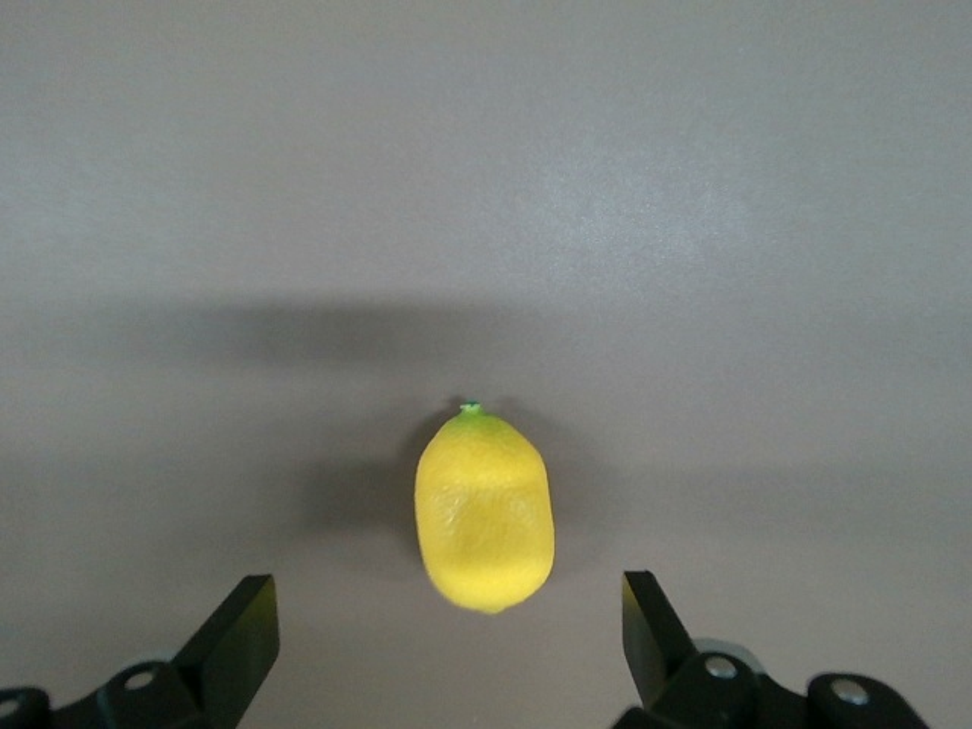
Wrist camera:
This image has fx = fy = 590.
Check whether the width of the lemon is under 14 cm. Write 1 for yes and 0 for no. 1
distance camera the lemon roughly 23.6 cm
how big is the lemon lengthwise roughly 9.3 cm
